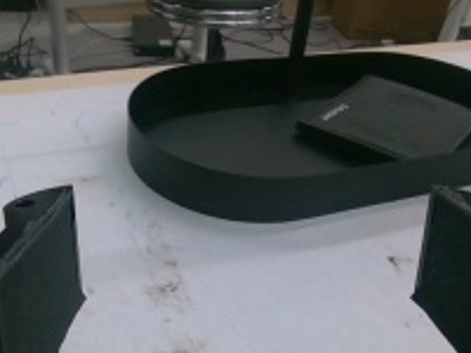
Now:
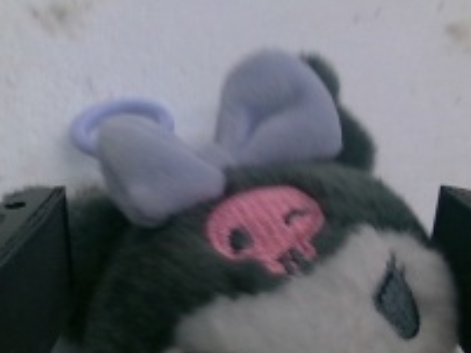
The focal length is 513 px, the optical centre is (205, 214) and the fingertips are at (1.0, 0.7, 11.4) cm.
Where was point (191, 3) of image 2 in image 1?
[279, 330]
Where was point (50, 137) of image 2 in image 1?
out of view
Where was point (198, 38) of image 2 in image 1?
out of view
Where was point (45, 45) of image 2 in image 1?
out of view
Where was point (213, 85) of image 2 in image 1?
out of view
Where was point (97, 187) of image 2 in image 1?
out of view
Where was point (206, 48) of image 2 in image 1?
out of view
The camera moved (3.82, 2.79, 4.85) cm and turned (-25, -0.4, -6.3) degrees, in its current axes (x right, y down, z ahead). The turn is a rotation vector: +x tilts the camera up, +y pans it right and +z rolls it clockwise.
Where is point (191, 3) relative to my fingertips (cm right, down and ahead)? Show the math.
In image 1: (279, 330)
Lens distortion: small
Corrected for the turn = (279, 330) rotated by (25, 0.4, 6.3) degrees = (282, 111)
Disparity in y = 111 − 3 = 108 px
Pixels from centre = 111 − 214 = -103 px
Depth = (focal length × move down − pixels from centre × move ahead) / disparity = (513 × 2.79 − (-103) × 4.85) / 108 = (1431.27 − (-499.55)) / 108 = 1930.82 / 108 = 17.9 cm
Right of the camera = (x − centre x) × depth / focal length = (191 − 205) × 17.9 / 513 = -0.5 cm
Down from the camera = (y − centre y) × depth / focal length = (3 − 214) × 17.9 / 513 = -7.4 cm
From the fingertips = (right, down, depth) − fingertips = (-0.5, -7.4, 17.9) − (1.0, 0.7, 11.4) = (-1.5, -8.1, 6.5) cm
Between the fingers? no
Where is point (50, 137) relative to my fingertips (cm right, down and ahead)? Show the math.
In image 1: out of view, so can't triangulate
Depth ≈ 14.4 cm
Right of the camera = (x − centre x) × depth / focal length = (50 − 205) × 14.4 / 513 = -4.4 cm
Down from the camera = (y − centre y) × depth / focal length = (137 − 214) × 14.4 / 513 = -2.2 cm
From the fingertips = (right, down, depth) − fingertips = (-4.4, -2.2, 14.4) − (1.0, 0.7, 11.4) = (-5.4, -2.9, 3.0) cm
Between the fingers? no
